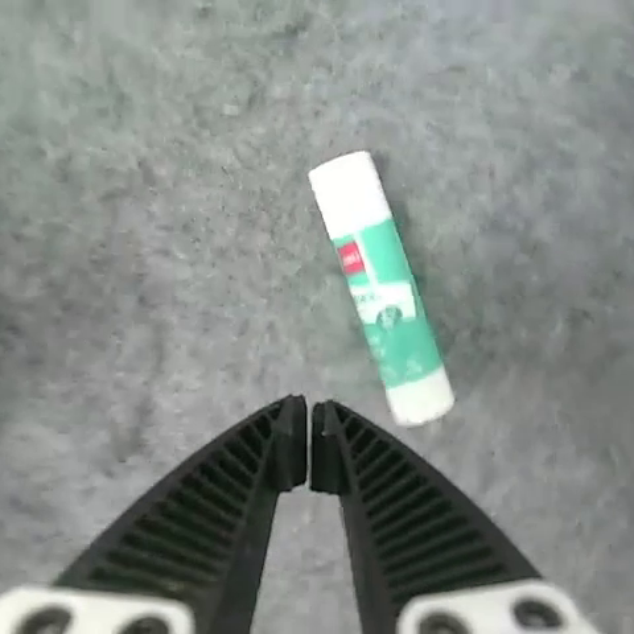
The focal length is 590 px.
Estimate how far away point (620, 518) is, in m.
0.202
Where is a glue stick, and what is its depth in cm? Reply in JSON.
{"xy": [379, 287], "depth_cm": 17.4}
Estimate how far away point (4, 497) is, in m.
0.182
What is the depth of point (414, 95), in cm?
18.9
